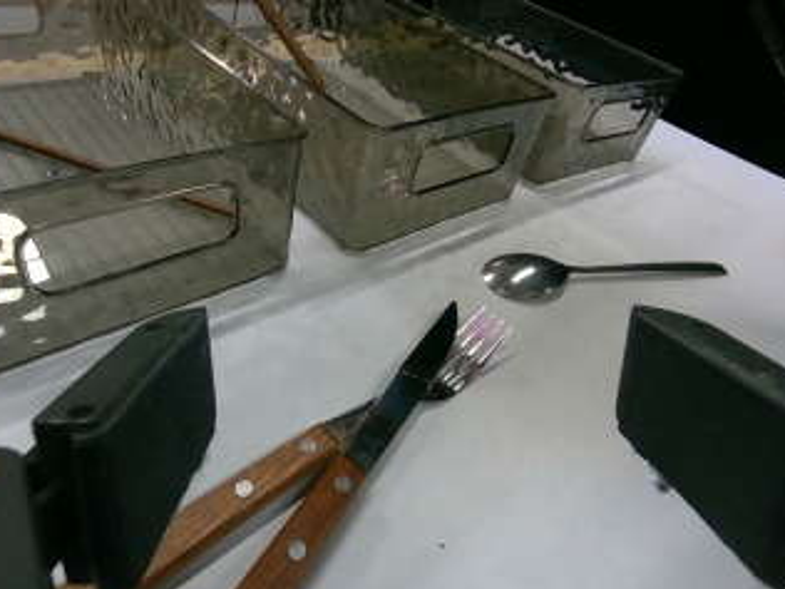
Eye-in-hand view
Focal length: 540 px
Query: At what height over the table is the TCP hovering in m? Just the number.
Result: 0.105
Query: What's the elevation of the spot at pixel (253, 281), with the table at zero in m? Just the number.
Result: 0.000
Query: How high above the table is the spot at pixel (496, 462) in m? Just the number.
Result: 0.000
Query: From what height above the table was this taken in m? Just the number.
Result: 0.182
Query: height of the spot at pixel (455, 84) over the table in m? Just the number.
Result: 0.047
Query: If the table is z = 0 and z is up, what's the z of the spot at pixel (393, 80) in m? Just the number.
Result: 0.023
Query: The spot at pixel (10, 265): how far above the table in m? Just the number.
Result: 0.049
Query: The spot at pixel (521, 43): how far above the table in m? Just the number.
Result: 0.042
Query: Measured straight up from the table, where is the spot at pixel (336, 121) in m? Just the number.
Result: 0.068
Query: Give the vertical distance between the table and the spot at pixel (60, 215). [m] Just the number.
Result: 0.064
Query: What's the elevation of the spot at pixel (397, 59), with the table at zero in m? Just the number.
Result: 0.039
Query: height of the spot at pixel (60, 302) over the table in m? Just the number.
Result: 0.027
